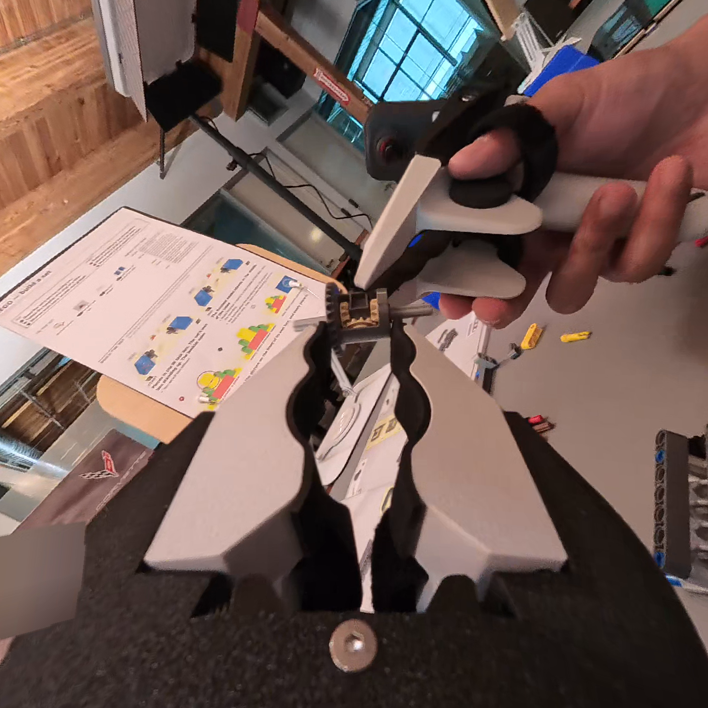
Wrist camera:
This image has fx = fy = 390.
1. Check whether the distance from the camera to the small gear assembly at (356, 317) is below 30 centimetres.
Options: Yes | No
Yes
2. The spot at (168, 310) and the spot at (460, 313): which is further from the camera?
Options: the spot at (168, 310) | the spot at (460, 313)
the spot at (168, 310)
3. Estimate the distance that separates the small gear assembly at (356, 317) and the desk at (650, 362).
Options: 33.7 centimetres | 17.8 centimetres
17.8 centimetres
4. closest to cam between the spot at (93, 638) and the spot at (650, 348)?
Options: the spot at (650, 348) | the spot at (93, 638)
the spot at (93, 638)
